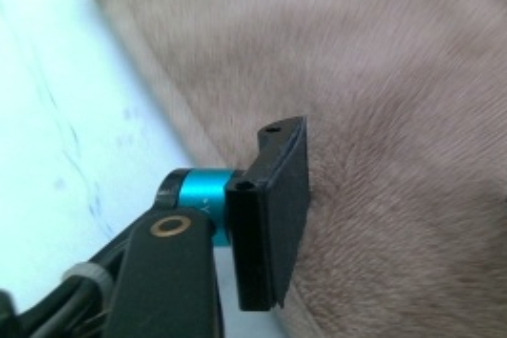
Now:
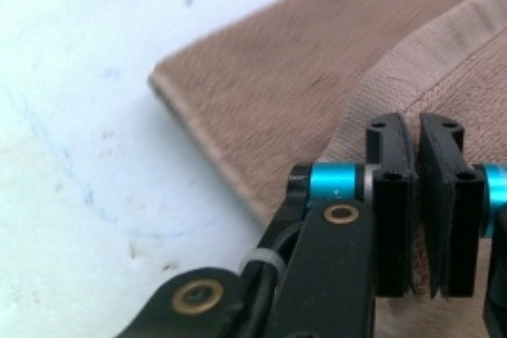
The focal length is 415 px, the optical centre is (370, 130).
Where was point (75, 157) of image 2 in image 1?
[86, 140]
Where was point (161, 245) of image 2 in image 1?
hidden
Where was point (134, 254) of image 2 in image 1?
hidden
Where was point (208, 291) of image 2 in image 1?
on the gripper
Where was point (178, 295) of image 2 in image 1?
on the gripper
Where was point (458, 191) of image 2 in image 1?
on the gripper
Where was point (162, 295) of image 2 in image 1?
on the gripper
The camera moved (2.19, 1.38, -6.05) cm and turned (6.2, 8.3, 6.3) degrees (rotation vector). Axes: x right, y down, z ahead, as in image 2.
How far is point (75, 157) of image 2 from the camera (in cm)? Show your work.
Match in image 1: (86, 140)
Lens distortion: small
With the camera's turn undone = (86, 140) rotated by (-6.2, -8.3, -6.3) degrees = (-12, 228)
Shift in x = -12 − 75 = -87 px
Pixels from centre = -12 − 370 = -382 px
Depth = (focal length × move right − pixels from centre × move ahead) / shift = (415 × 2.19 − (-382) × (-6.05)) / (-87) = (908.85 − 2311.1) / (-87) = -1402.25 / (-87) = 16.1 cm
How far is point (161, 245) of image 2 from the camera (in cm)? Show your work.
Match in image 1: hidden, so can't triangulate
Depth ≈ 14.8 cm
